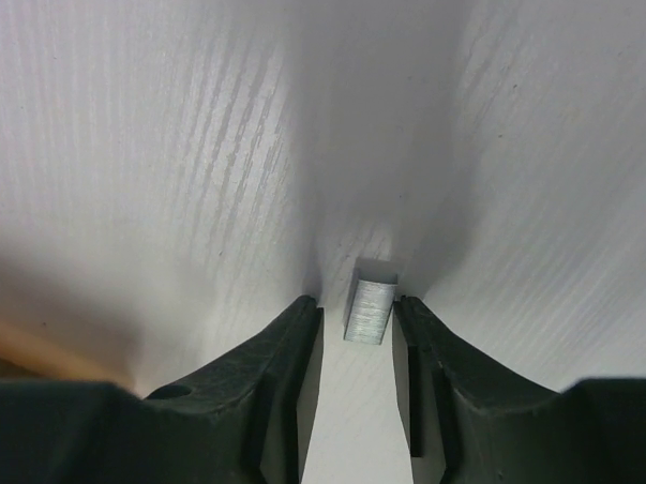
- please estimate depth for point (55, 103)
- About 119 mm.
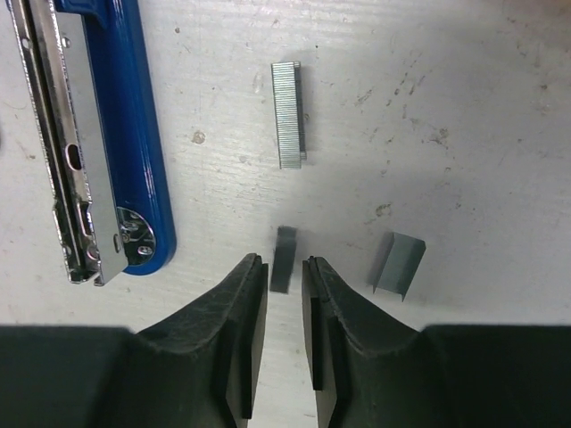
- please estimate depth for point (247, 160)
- About 153 mm.
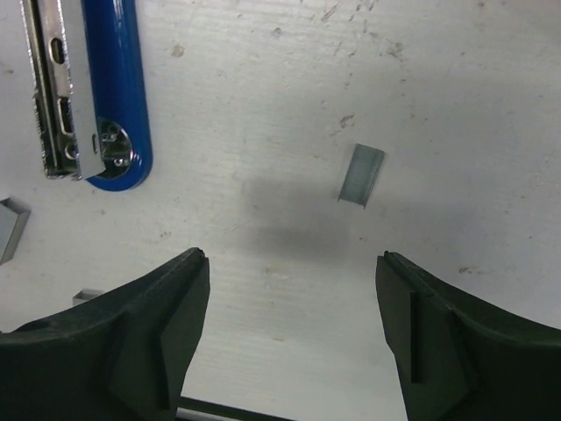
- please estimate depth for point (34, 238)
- About 209 mm.
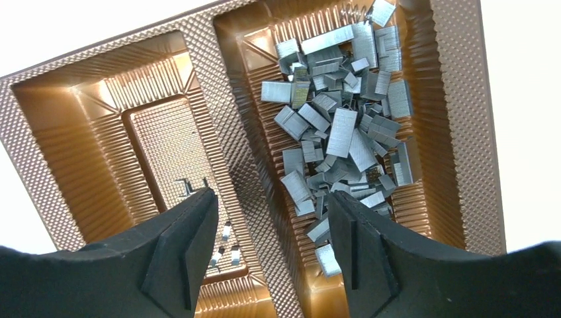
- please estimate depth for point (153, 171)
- About 201 mm.
